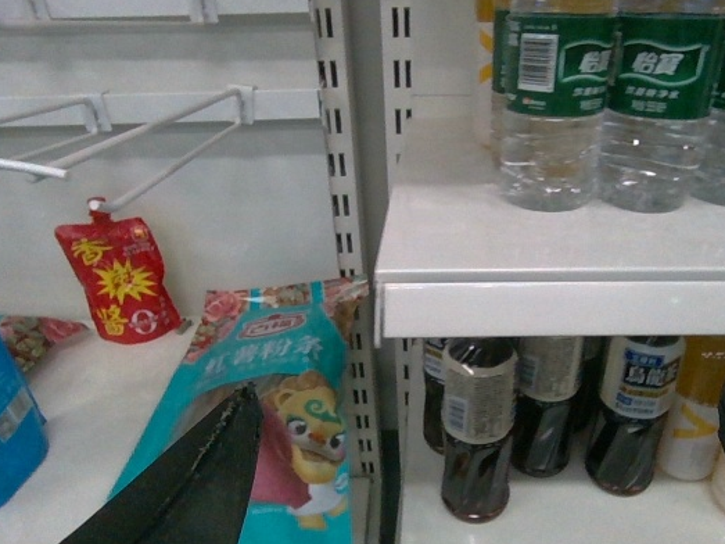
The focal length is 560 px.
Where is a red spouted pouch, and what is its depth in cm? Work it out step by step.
Location: (114, 257)
Edge pixels: (92, 208), (149, 339)
Apparent size = √((149 − 92)² + (339 − 208)²) = 143 px
Real size ≈ 16.6 cm
Depth = focal length × real size ÷ apparent size = 560 × 16.6 ÷ 143 = 65.0 cm
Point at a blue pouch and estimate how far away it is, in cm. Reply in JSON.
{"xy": [13, 437], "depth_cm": 47.4}
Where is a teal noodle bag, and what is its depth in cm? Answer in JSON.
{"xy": [272, 337], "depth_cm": 58.5}
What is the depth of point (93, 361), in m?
0.63
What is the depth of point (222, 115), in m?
0.56
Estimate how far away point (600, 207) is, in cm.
37.5
